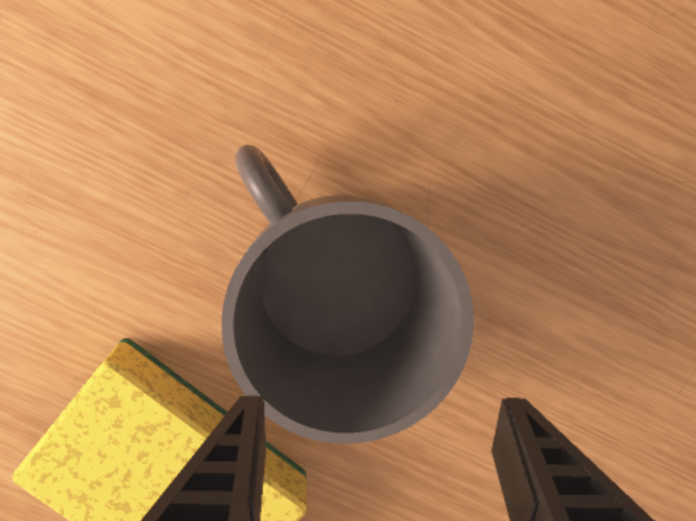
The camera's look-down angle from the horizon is 78°.
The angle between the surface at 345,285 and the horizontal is 0°.
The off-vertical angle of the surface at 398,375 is 5°.
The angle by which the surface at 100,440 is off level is 0°.
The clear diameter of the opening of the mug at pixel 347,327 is 8.2 cm.
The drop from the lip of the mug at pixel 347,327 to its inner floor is 7.2 cm.
